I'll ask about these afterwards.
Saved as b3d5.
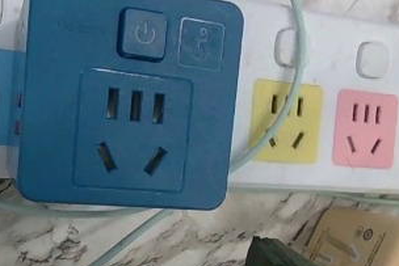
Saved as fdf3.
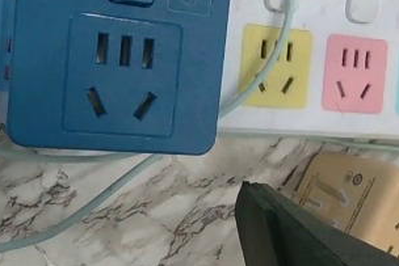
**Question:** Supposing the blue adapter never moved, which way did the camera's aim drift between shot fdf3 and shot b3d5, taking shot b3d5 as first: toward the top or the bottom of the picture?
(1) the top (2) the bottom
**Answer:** 2

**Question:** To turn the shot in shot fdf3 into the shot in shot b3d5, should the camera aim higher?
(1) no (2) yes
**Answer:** 2

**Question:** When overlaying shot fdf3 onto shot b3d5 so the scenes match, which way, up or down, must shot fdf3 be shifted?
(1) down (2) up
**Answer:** 1

